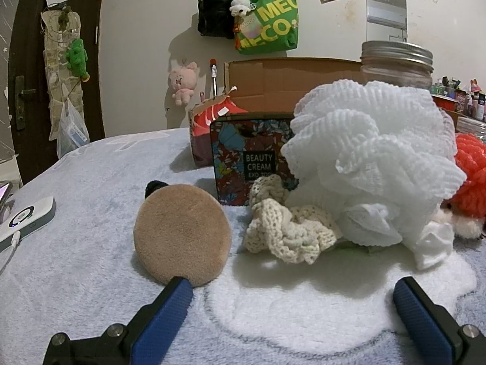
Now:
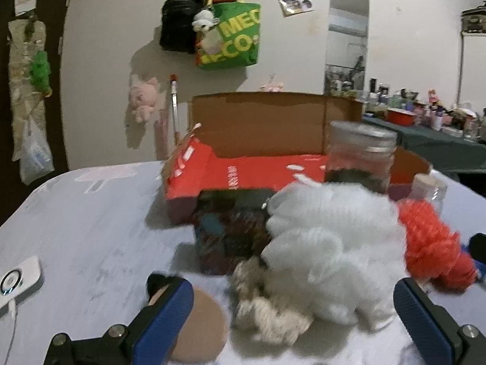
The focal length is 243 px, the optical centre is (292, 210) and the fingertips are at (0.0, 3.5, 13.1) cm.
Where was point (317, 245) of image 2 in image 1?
[345, 125]
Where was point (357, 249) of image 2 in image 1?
[396, 134]
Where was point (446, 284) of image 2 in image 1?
out of view
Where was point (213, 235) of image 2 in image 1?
[233, 151]
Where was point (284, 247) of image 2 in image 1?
[307, 137]
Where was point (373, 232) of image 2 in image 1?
[415, 118]
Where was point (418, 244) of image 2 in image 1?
[470, 167]
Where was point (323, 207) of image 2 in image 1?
[352, 90]
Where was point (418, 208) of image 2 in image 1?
[465, 138]
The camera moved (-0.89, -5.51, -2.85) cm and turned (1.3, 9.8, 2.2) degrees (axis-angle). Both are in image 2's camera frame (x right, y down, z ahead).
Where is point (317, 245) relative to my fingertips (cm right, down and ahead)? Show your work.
Same point in image 1: (345, 125)
Lens distortion: small
Without the rotation = (345, 125) rotated by (-1.3, -9.8, -2.2) degrees = (299, 132)
Shift in y = 132 - 245 = -113 px
Pixels from centre = 132 - 210 = -78 px
Depth = (focal length * move down - pixels from centre * move ahead) / shift = (243 * (-5.51) - (-78) * (-2.85)) / (-113) = (-1338.93 - 222.3) / (-113) = -1561.23 / (-113) = 13.8 cm
Right of the camera = (x - centre x) * depth / focal length = (317 - 292) * 13.8 / 243 = 1.4 cm
Down from the camera = (y - centre y) * depth / focal length = (245 - 210) * 13.8 / 243 = 2.0 cm
From the fingertips = (right, down, depth) - fingertips = (1.4, 2.0, 13.8) - (0.0, 3.5, 13.1) = (1.4, -1.5, 0.7) cm
Between the fingers? maybe
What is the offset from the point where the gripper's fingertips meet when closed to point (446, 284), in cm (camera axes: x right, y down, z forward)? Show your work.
Same point in image 1: out of view, so can't triangulate
Depth by eye ≈ 18.7 cm
Right of the camera ≈ 14.4 cm
Down from the camera ≈ 7.0 cm
From the fingertips = (right, down, depth) - fingertips = (14.4, 7.0, 18.7) - (0.0, 3.5, 13.1) = (14.4, 3.5, 5.6) cm
Between the fingers? no
